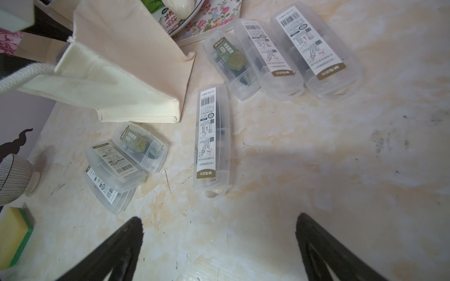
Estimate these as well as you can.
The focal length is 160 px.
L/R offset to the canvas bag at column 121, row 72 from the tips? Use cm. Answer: 11.6 centimeters left
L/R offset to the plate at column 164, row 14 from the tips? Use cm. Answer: 13.4 centimeters left
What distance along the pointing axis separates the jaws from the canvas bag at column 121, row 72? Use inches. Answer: 5.1 inches
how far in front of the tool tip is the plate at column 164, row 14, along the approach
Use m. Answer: 0.395 meters
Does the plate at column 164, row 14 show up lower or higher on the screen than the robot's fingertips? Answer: higher
